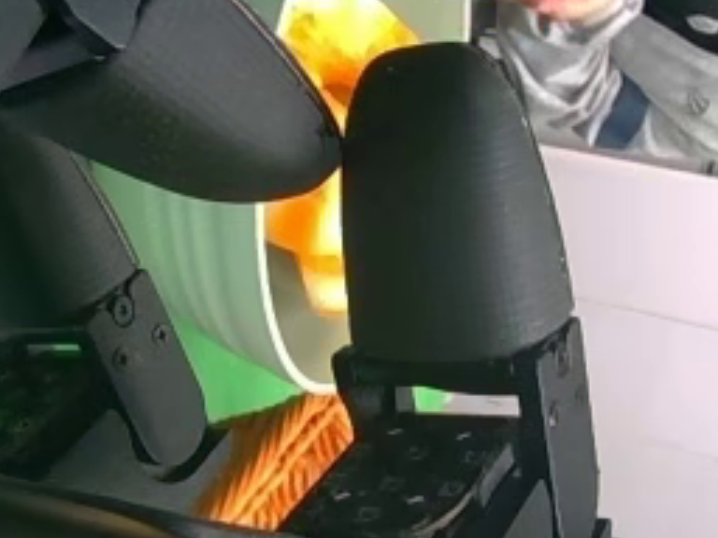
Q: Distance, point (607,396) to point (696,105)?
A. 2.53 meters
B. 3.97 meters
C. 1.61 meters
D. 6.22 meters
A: C. 1.61 meters
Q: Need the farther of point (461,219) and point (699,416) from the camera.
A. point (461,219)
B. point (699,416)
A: B. point (699,416)
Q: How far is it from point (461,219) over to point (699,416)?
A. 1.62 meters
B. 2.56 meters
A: B. 2.56 meters
